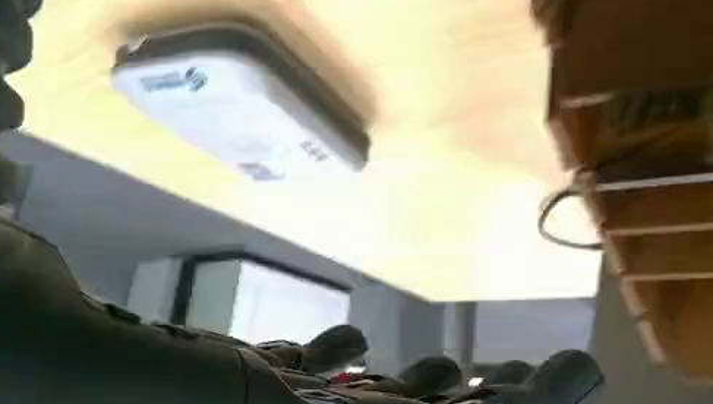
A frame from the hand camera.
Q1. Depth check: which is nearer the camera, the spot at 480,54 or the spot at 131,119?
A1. the spot at 480,54

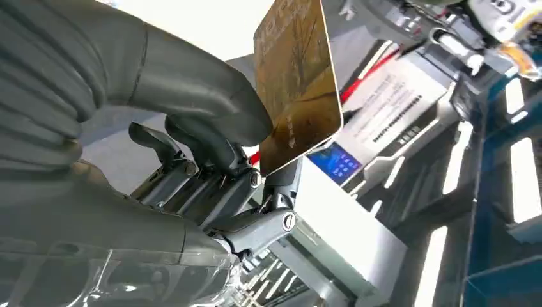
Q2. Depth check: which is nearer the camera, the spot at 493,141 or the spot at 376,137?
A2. the spot at 493,141

